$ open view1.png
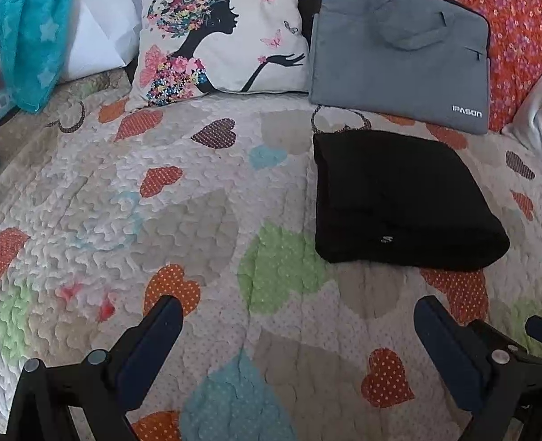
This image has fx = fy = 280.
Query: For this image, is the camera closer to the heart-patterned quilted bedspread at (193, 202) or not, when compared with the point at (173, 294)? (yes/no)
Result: No.
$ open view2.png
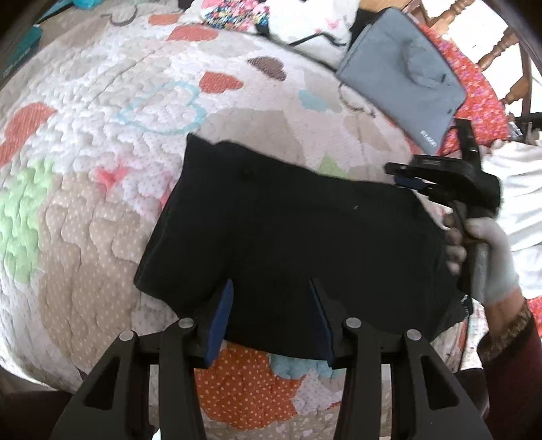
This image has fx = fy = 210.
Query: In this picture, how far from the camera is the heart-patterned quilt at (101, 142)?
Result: 122 millimetres.
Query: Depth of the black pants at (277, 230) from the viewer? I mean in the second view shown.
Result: 154 millimetres.
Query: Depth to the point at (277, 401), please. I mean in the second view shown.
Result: 116 millimetres.
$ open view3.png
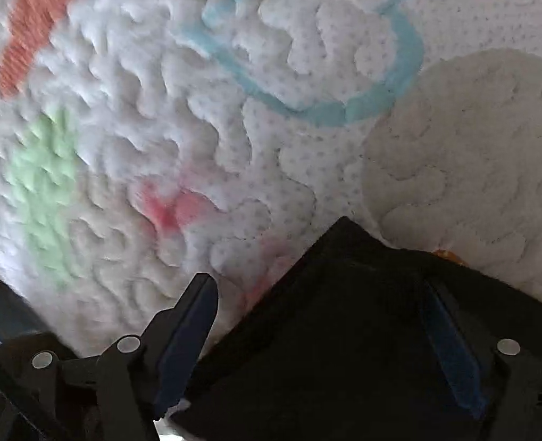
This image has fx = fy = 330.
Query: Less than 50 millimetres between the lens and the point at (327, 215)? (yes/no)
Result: No.
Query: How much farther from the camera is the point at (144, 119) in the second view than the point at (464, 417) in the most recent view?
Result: 50 millimetres.
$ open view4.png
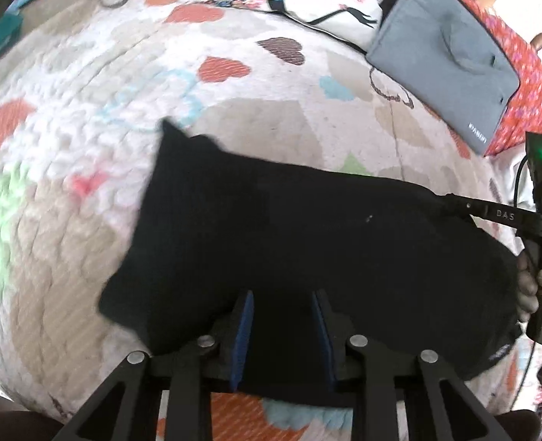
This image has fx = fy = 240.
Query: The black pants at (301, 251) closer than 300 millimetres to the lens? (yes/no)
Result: Yes.
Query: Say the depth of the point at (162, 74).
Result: 189 millimetres.
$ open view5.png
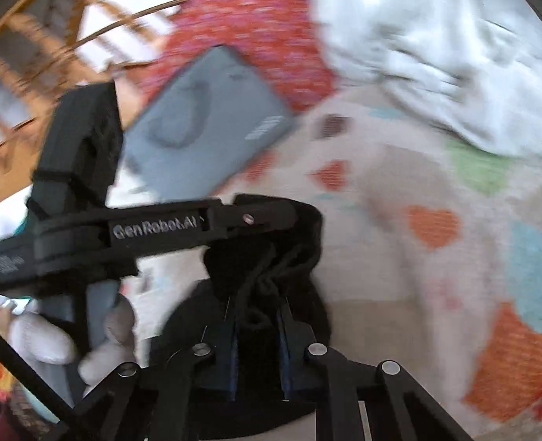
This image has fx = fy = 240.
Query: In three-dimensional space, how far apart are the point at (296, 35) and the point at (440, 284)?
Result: 580 millimetres.
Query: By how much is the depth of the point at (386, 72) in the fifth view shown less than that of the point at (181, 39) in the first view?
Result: 100 millimetres.
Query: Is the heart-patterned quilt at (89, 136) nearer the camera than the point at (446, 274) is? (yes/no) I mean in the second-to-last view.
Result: Yes.
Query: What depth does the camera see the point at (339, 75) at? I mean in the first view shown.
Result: 435 millimetres.
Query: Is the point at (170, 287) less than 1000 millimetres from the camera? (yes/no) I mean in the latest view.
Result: Yes.
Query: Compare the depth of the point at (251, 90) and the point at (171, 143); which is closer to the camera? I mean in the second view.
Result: The point at (171, 143).
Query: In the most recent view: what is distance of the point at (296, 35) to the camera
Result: 452 millimetres.
